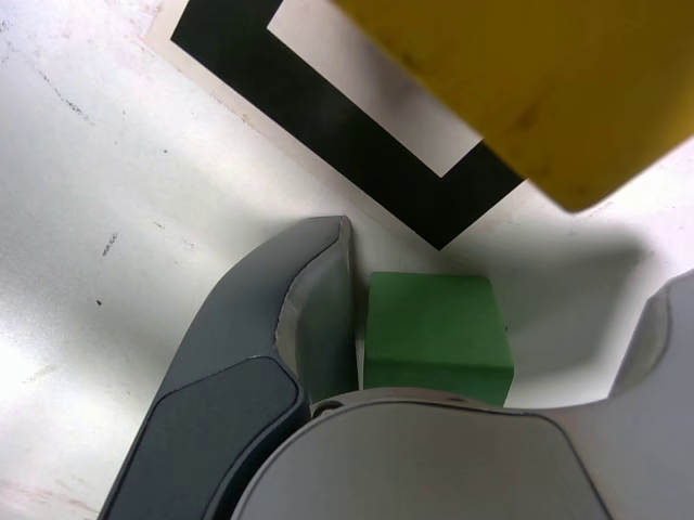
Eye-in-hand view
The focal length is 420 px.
In camera coordinates, the green cube located at column 434, row 330 has a depth of 5 inches.
A string stretched from point column 535, row 278 to point column 219, row 77 would measure 4 inches.
From the lens, point column 162, row 355 is about 7 inches away.
Comparing point column 219, row 77 and point column 535, row 278, the smaller distance from the camera belongs to point column 219, row 77.
Comparing point column 93, row 316 and point column 139, row 154, the smaller distance from the camera belongs to point column 139, row 154.
From where the picture was taken, point column 309, row 72 is about 4 inches away.
